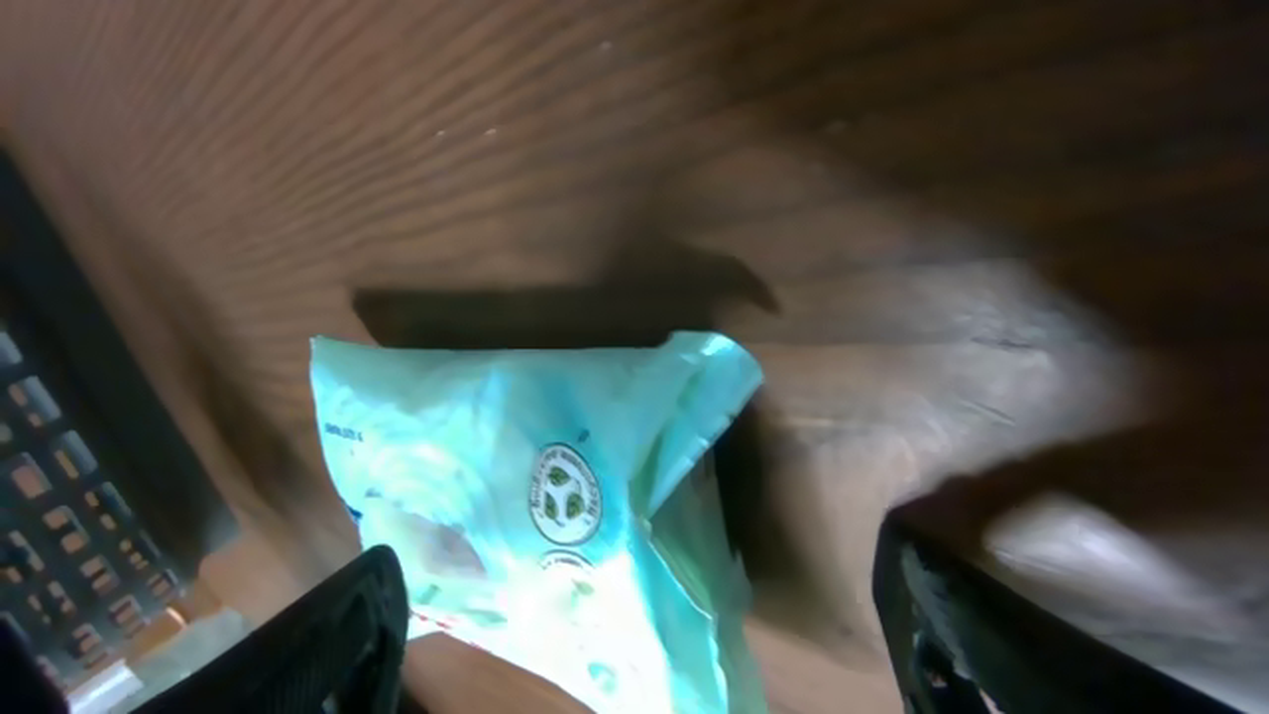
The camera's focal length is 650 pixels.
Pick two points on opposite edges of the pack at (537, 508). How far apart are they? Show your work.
Real size ~ 5.6 cm
Edges: (536, 351), (539, 674)
Apparent size = sqrt((539 - 536)**2 + (674 - 351)**2) = 323 px
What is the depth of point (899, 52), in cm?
6.4
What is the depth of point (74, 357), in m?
0.379
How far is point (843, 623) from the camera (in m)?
0.105
